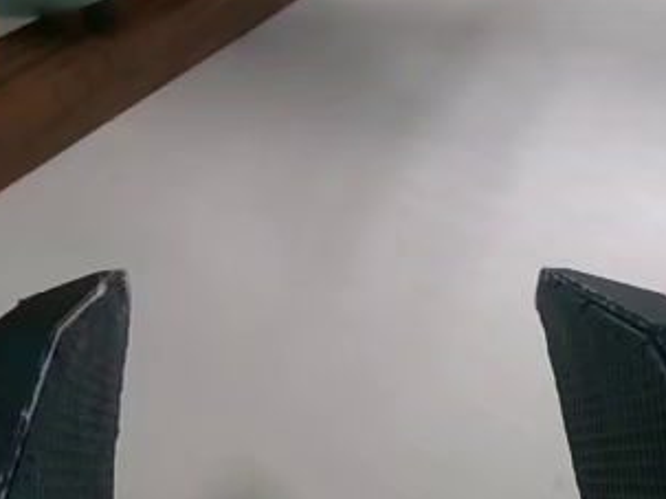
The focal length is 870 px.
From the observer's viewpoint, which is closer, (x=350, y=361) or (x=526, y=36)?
(x=350, y=361)

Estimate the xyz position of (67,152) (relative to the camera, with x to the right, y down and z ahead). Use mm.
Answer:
(-62, -23, 199)

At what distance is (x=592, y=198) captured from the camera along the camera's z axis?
0.670 feet

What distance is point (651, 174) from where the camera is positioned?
214 millimetres

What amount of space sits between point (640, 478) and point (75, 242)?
5.01 inches

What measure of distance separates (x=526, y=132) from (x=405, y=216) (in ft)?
0.162

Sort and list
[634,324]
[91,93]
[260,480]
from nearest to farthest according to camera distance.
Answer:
1. [634,324]
2. [260,480]
3. [91,93]

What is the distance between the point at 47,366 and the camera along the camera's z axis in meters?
0.074

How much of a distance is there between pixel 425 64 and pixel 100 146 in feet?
0.308

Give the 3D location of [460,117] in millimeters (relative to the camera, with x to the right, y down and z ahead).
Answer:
(32, -34, 224)

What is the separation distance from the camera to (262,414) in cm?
14.8

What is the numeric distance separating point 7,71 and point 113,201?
3.8 centimetres

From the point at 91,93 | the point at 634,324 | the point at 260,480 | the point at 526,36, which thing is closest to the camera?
the point at 634,324

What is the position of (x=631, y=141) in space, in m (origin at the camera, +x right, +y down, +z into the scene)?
(0.074, -0.027, 0.223)

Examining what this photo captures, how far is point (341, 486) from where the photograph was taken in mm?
139

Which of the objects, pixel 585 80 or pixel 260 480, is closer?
pixel 260 480

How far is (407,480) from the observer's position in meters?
0.142

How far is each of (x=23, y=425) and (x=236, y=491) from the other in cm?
7.4

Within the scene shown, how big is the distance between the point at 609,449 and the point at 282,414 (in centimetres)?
7.0

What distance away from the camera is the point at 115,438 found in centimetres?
10.1

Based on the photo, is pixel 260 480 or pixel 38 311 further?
pixel 260 480

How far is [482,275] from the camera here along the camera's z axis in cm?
18.0

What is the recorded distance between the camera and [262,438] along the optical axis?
0.144 meters
